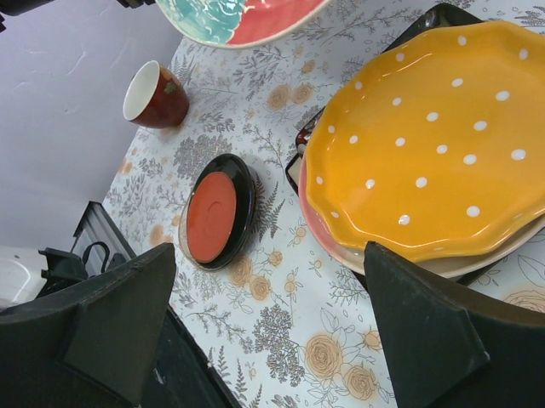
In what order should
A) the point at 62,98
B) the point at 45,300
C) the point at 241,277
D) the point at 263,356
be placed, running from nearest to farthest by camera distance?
the point at 45,300 → the point at 263,356 → the point at 241,277 → the point at 62,98

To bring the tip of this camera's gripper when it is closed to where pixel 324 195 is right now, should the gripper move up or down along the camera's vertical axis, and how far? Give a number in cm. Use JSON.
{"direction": "up", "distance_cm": 2.9}

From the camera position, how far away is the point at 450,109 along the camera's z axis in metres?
0.25

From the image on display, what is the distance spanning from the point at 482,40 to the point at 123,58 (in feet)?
2.18

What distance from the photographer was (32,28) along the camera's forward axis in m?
0.58

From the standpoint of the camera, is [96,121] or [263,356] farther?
[96,121]

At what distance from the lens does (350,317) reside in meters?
0.31

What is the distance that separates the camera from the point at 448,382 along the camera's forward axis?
78 millimetres

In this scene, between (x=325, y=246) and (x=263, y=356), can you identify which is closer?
(x=325, y=246)

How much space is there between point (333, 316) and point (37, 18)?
0.69 m

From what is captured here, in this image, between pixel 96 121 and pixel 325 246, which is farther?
pixel 96 121

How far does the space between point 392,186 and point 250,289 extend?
0.21 meters

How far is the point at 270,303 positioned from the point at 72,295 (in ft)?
1.00

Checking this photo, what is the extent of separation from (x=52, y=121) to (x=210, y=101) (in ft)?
1.12

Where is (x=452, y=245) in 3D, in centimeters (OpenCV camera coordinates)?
(11.5, 2.4, 21.2)

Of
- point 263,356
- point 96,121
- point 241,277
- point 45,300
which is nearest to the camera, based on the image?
point 45,300

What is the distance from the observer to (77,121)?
68.3cm

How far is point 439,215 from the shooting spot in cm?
22.8

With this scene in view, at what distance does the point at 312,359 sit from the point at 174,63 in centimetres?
63.5

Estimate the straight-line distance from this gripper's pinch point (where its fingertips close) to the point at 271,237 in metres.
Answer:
0.25

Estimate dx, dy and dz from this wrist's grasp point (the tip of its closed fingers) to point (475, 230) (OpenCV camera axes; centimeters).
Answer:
(13.0, -0.5, 6.1)

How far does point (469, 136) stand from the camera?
0.23 meters

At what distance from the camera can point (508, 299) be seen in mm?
239

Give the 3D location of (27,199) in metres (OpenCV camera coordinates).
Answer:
(-0.509, -0.017, 0.687)

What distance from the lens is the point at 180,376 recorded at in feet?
1.42

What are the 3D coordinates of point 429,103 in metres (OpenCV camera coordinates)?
(0.125, -0.083, 0.264)

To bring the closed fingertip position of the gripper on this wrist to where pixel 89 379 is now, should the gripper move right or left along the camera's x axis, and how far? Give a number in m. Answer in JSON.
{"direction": "left", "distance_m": 0.042}
